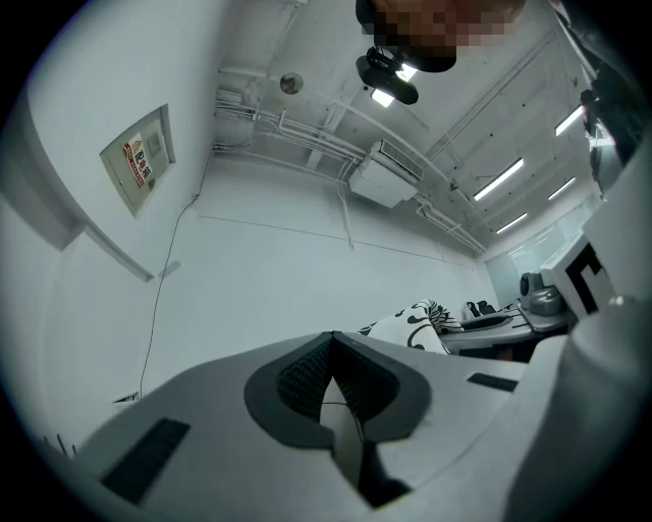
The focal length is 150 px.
[request] Between the surface at <341, 267> and the surface at <453, 254>, what's closest to the camera? Answer in JSON.
[reply] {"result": "surface at <341, 267>"}
[request] Which is farther from the spot the photo was taken from, the surface at <227, 208> or the surface at <267, 211>? Answer in JSON.
[reply] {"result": "surface at <267, 211>"}
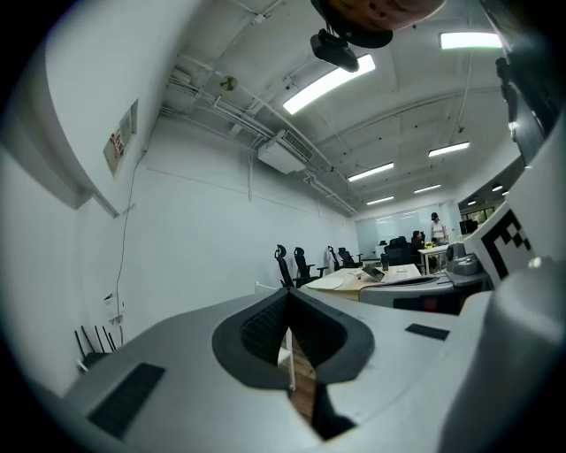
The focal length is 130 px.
[request] Between the surface at <223, 212> and the surface at <401, 190>, what's closest to the camera? Answer in JSON.
[reply] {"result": "surface at <223, 212>"}
[request] Which is farther from the spot the photo was taken from, the surface at <192, 295> or the surface at <292, 267>? Answer in JSON.
[reply] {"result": "surface at <292, 267>"}
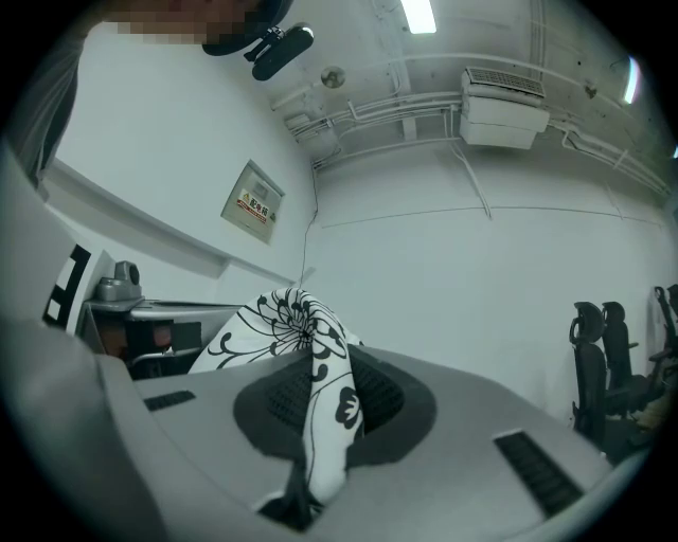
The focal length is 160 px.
[request] Which is farther from the spot the photo was taken from, the surface at <473, 284> or the surface at <440, 214>? Answer in JSON.
[reply] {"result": "surface at <440, 214>"}
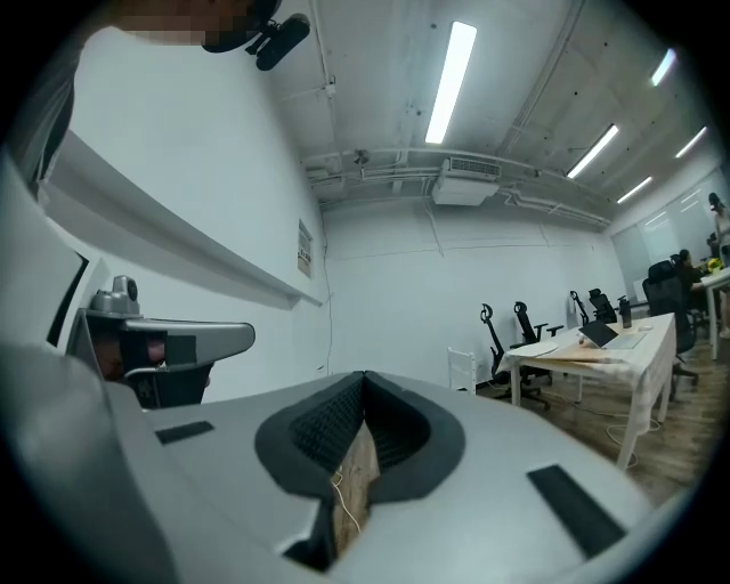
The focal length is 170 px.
[request] Which is farther from the spot the photo was taken from, the surface at <422, 191> or the surface at <269, 340>? Answer in JSON.
[reply] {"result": "surface at <422, 191>"}
